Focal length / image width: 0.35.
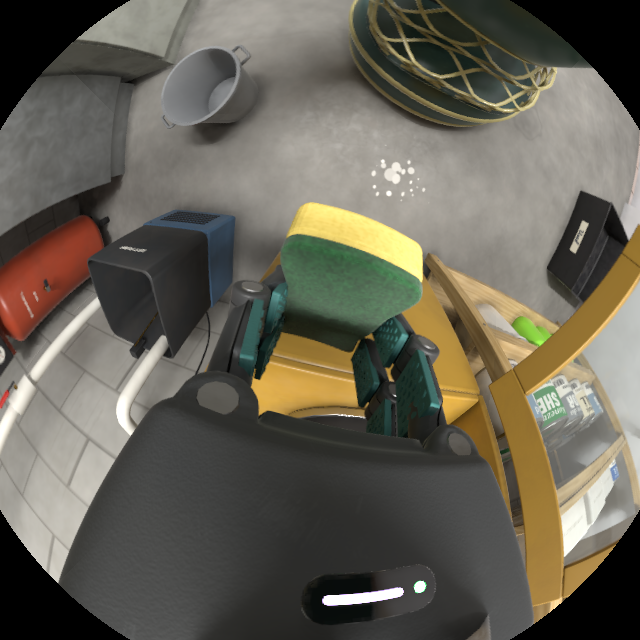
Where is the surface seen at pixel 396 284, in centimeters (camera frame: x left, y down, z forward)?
(-3.1, -1.4, 8.6)

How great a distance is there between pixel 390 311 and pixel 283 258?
0.05 meters

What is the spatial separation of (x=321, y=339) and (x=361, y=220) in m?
0.09

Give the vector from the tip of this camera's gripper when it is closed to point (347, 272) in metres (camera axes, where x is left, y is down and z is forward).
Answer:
(-0.007, -0.025, -0.041)

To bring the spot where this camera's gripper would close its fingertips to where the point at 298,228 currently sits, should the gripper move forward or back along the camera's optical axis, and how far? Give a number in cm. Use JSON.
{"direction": "back", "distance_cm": 4.4}

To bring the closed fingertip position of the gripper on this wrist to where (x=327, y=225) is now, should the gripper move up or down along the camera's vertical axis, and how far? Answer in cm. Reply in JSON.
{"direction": "up", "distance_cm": 4.5}

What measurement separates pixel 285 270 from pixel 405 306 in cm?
5.5

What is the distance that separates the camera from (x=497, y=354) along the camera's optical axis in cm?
34.1

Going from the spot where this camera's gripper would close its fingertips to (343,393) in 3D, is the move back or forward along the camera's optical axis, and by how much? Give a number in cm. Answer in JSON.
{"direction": "forward", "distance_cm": 14.7}

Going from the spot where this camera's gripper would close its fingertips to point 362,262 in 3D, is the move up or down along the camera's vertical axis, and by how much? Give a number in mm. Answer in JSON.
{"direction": "up", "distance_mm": 28}

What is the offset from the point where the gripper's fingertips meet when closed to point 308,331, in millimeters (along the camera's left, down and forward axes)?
(12, 2, 24)

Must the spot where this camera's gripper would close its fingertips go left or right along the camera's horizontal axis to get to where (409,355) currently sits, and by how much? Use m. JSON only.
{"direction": "right", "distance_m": 0.035}

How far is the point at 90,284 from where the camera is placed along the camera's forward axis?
813 millimetres

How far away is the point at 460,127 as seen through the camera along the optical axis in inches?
17.02

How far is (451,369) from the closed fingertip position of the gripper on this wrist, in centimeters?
28.7

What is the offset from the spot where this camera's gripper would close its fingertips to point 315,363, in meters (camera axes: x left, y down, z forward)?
(0.009, 0.047, 0.141)

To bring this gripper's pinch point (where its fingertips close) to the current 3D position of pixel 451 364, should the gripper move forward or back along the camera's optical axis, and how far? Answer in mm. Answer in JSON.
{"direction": "forward", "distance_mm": 193}

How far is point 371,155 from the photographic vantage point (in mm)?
560

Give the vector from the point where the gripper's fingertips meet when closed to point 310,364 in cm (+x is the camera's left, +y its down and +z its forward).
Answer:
(1.5, 4.7, 13.6)

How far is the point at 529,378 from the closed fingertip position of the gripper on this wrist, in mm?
305
